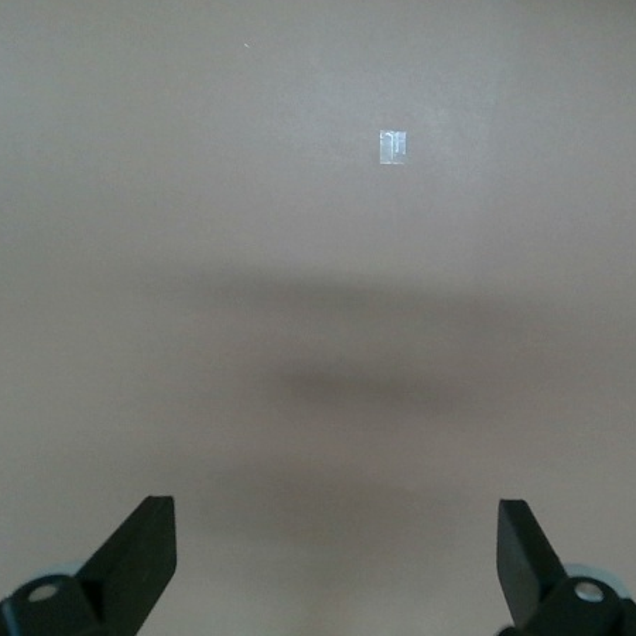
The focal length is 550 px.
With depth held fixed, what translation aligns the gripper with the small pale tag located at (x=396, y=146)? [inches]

right: 1.2 in; up: 7.0 in

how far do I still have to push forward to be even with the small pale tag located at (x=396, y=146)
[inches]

~14.4 in

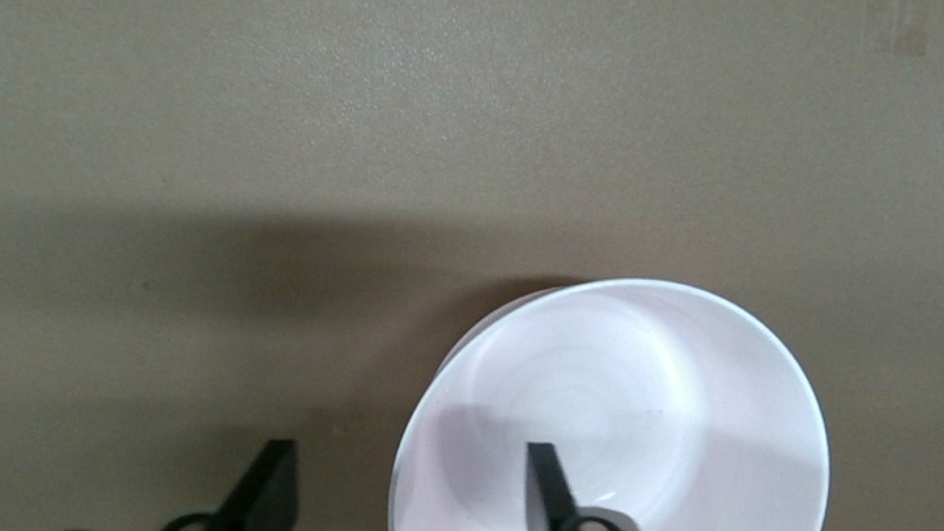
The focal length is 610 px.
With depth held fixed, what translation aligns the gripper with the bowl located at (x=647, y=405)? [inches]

right: 3.0 in; up: 0.2 in

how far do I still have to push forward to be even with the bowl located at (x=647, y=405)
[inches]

~1.3 in

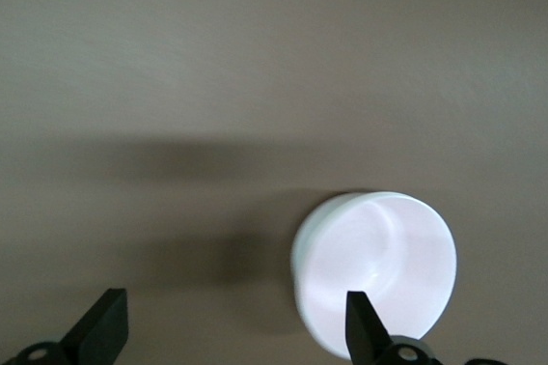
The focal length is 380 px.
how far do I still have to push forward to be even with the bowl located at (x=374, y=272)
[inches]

~5.6 in

